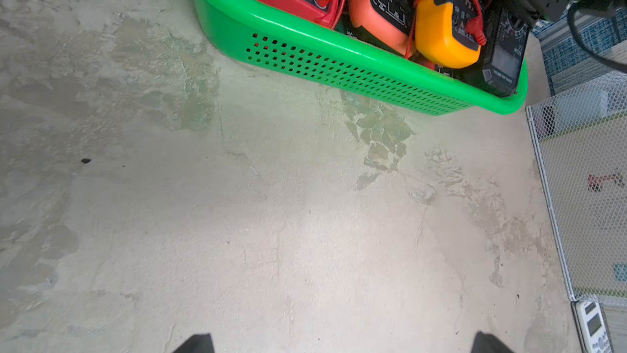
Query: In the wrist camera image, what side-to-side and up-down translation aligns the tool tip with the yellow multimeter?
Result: The move is 83 mm to the right and 90 mm up.
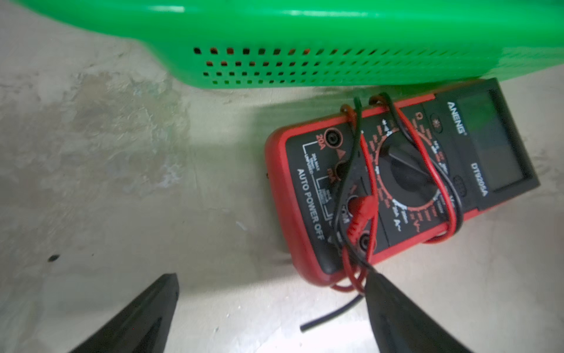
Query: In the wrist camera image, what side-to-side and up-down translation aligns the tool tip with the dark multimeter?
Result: The move is 125 mm to the right and 58 mm up.
